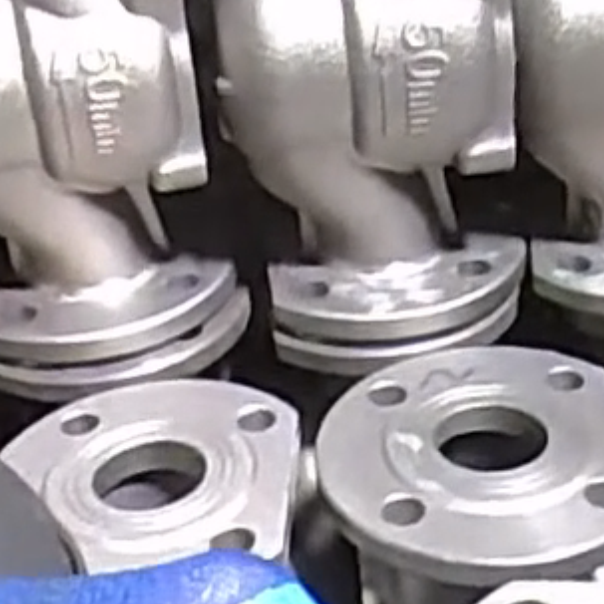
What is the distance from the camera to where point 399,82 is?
61.0 cm

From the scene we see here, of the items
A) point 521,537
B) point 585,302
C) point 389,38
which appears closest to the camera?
point 521,537

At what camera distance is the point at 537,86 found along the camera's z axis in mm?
626

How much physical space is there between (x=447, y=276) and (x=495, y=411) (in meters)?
0.10

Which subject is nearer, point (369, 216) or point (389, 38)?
point (389, 38)

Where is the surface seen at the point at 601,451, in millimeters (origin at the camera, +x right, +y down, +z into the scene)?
(132, 66, 576)

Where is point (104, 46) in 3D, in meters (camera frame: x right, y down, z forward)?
(-0.096, -0.123, 0.619)

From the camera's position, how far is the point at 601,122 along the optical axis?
0.64 meters

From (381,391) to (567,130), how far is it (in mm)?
161

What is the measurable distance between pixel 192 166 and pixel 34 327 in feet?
0.42

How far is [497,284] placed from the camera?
0.69m

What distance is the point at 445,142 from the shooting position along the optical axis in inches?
25.60

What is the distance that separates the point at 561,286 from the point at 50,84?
0.915ft

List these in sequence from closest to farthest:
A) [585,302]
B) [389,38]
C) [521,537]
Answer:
1. [521,537]
2. [389,38]
3. [585,302]

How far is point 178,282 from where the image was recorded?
28.04 inches

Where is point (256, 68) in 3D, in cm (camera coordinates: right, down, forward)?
(-2.2, -11.2, 61.6)

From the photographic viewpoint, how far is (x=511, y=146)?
2.106 ft

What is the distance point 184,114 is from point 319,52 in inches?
3.05

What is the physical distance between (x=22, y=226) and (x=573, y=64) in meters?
0.29

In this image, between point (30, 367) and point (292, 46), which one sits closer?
point (292, 46)

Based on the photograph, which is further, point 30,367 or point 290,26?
point 30,367

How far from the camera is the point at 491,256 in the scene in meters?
0.70

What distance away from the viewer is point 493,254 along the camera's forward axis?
702 millimetres
